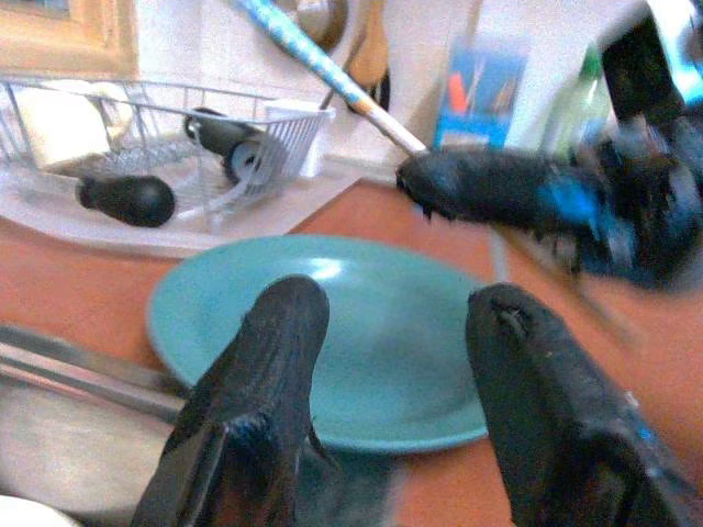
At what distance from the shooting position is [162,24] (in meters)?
0.67

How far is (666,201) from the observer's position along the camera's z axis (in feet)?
0.49

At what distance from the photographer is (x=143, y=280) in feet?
1.10

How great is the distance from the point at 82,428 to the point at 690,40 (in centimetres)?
31.4

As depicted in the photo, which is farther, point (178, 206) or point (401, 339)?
point (178, 206)

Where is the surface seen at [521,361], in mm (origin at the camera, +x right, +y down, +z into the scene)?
(28, 16, 72)

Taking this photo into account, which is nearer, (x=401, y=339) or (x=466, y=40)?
(x=401, y=339)

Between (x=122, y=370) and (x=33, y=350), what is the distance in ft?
0.18

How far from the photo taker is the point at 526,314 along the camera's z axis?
0.261 feet

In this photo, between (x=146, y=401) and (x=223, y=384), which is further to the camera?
(x=146, y=401)

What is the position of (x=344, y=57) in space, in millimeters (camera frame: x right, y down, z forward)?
(-12, -332, 710)

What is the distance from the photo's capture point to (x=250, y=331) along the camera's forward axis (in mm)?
75

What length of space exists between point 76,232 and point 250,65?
514mm

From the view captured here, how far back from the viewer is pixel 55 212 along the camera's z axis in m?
0.37

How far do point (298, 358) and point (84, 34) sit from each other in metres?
0.71

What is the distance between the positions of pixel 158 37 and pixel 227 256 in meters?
0.53

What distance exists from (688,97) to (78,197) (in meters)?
0.41

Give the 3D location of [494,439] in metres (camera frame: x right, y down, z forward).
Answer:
(0.027, 0.033, 0.083)

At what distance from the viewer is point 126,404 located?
0.22 metres

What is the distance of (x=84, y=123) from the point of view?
1.385 feet

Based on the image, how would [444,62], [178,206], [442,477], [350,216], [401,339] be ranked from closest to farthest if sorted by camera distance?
[442,477]
[401,339]
[178,206]
[350,216]
[444,62]

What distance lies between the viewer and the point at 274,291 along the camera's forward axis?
0.09 m

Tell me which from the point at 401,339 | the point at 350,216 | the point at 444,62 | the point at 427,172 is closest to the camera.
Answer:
the point at 427,172
